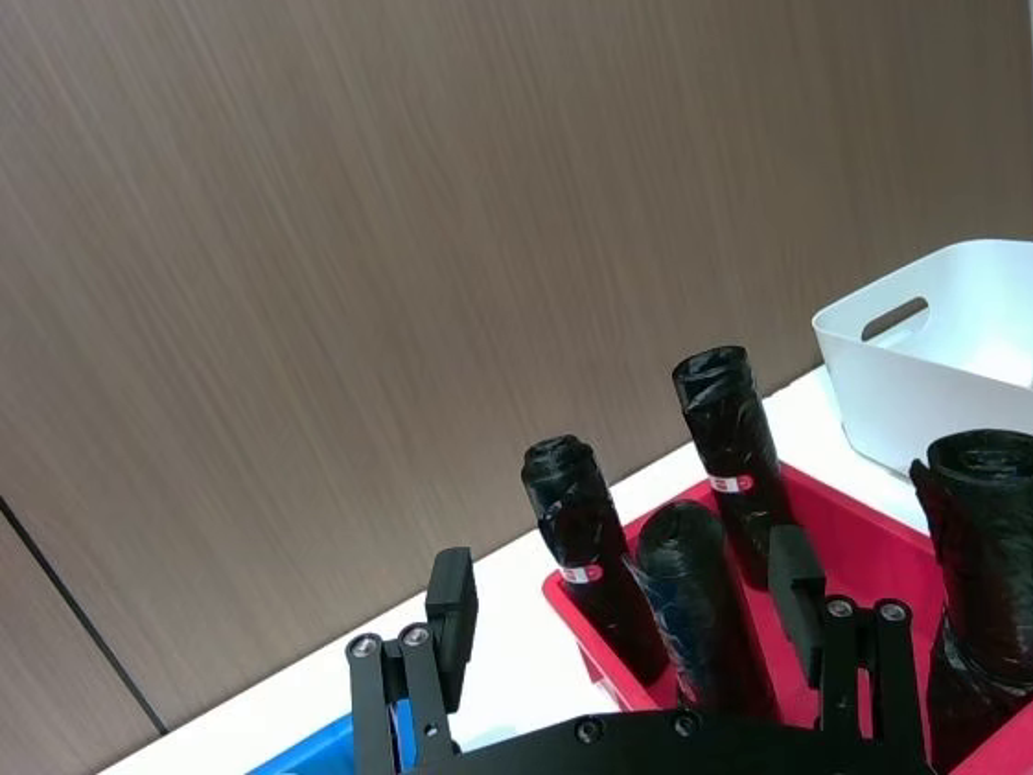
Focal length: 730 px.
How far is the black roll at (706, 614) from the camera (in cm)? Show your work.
True size ≈ 3.6 cm
Opposite edges: (660, 629), (743, 603)
Apparent size = √((743 − 660)² + (629 − 603)²) = 87 px
Depth = focal length × true size ÷ apparent size = 730 × 3.6 ÷ 87 = 30.2 cm
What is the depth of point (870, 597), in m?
0.427
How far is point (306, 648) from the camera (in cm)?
54.7
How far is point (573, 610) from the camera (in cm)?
40.4
